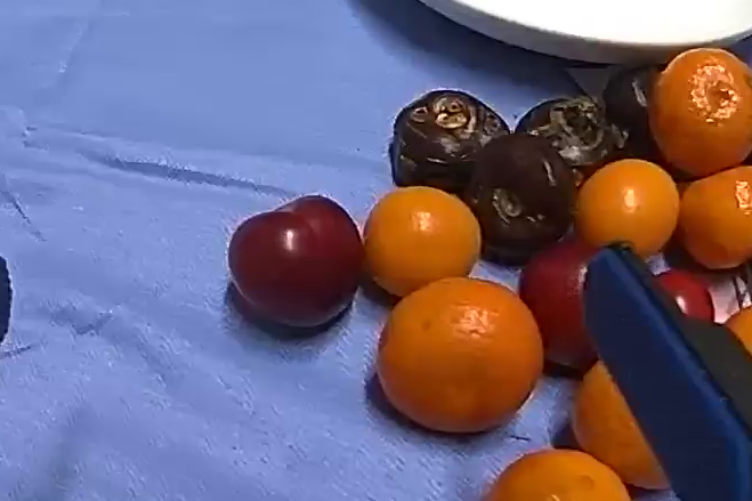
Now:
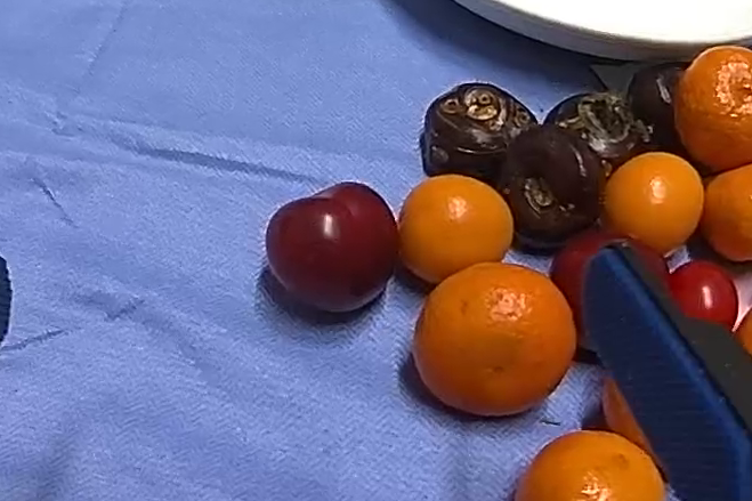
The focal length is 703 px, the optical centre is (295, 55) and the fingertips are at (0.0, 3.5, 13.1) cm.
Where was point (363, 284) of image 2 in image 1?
[328, 299]
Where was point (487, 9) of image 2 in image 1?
[459, 14]
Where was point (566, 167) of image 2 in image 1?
[535, 177]
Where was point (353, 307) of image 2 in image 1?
[318, 322]
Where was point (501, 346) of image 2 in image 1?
[465, 363]
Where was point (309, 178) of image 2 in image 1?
[277, 190]
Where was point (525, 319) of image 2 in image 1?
[489, 335]
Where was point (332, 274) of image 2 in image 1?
[296, 289]
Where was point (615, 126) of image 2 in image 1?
[588, 132]
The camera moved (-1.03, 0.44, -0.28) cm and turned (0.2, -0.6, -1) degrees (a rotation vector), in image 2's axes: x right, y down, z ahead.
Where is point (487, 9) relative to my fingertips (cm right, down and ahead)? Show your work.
Match in image 1: (459, 14)
Lens distortion: too large to triangulate
Depth ≈ 29.7 cm
Right of the camera ≈ 8.4 cm
Down from the camera ≈ -2.0 cm
From the fingertips = (right, down, depth) - fingertips = (8.4, -2.0, 29.7) - (0.0, 3.5, 13.1) = (8.4, -5.5, 16.6) cm
Between the fingers? no
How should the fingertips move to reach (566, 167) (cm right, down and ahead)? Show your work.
Match in image 1: (535, 177)
Lens distortion: too large to triangulate
Depth ≈ 21.6 cm
Right of the camera ≈ 8.9 cm
Down from the camera ≈ 3.7 cm
From the fingertips = (right, down, depth) - fingertips = (8.9, 3.7, 21.6) - (0.0, 3.5, 13.1) = (8.9, 0.2, 8.5) cm
Between the fingers? no
